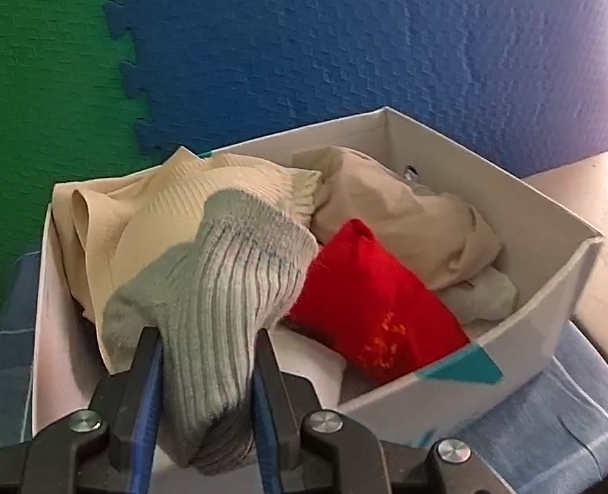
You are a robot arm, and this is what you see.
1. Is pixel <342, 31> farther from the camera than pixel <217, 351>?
yes
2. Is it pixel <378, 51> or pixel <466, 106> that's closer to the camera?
pixel <378, 51>
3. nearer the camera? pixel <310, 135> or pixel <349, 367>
pixel <349, 367>
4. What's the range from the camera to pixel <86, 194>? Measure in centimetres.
24.6 cm
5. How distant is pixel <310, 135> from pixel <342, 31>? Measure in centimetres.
23.4 cm
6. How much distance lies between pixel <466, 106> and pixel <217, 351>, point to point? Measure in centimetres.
62.2 cm
